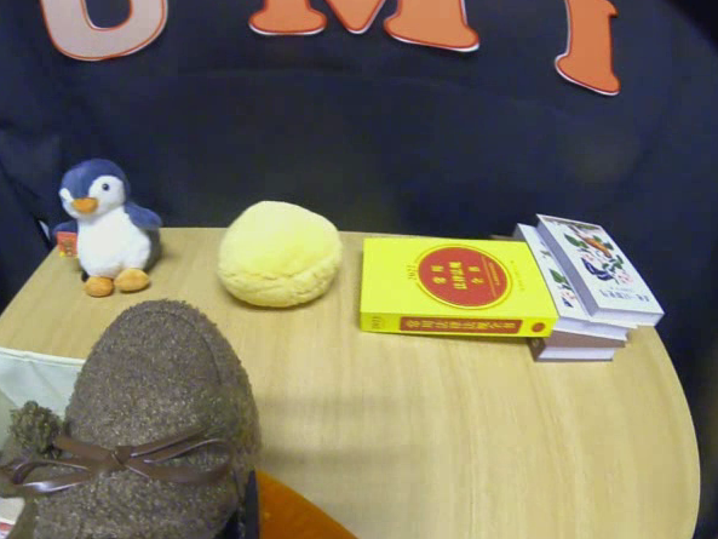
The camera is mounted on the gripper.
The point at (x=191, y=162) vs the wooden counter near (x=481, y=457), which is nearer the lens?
the wooden counter near (x=481, y=457)
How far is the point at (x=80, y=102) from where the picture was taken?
60.9 cm
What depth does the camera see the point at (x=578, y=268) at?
52.6 cm
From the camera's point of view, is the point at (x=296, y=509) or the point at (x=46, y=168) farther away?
the point at (x=46, y=168)
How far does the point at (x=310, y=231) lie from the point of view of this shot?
49.8 cm
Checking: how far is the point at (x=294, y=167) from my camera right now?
71.0 cm
